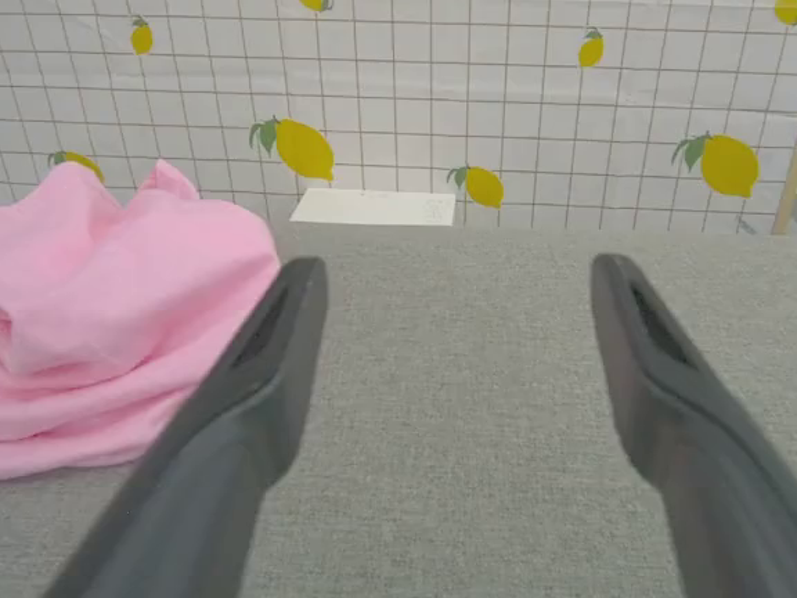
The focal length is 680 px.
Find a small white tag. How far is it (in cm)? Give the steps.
Location: (330, 204)
Edge pixels: (300, 204), (453, 210)
Apparent size = √((453 - 300)² + (210 - 204)²) = 153 px
Actual size ≈ 21.8 cm
Depth = focal length · actual size / apparent size = 680 · 21.8 / 153 = 96.9 cm
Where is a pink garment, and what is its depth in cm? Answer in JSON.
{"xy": [60, 301], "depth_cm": 25.5}
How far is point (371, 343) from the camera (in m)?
0.340
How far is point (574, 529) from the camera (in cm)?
24.3
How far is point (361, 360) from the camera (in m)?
0.329
